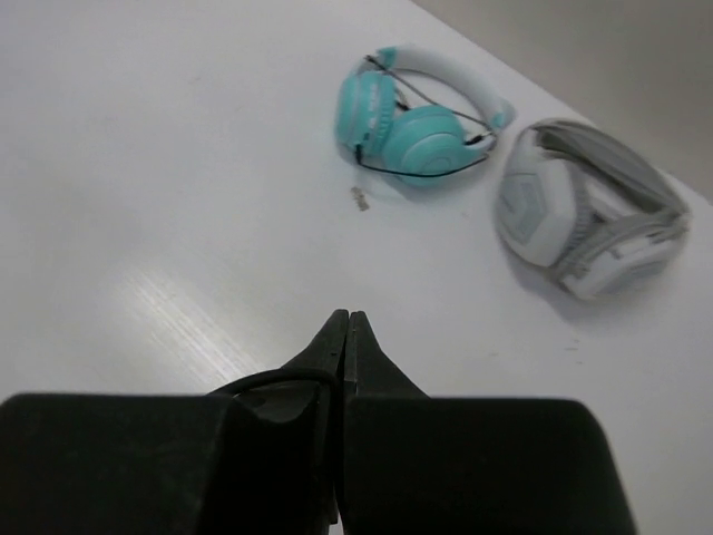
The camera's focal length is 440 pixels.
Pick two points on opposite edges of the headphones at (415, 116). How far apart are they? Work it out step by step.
Actual size ≈ 17.0 cm
Endpoints: (343, 81), (488, 153)
Size in pixels = √((488 - 343)² + (153 - 81)²) = 162 px
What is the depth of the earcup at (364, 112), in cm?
44.0
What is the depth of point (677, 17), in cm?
43.5
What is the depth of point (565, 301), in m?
0.44
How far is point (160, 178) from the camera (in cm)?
43.3
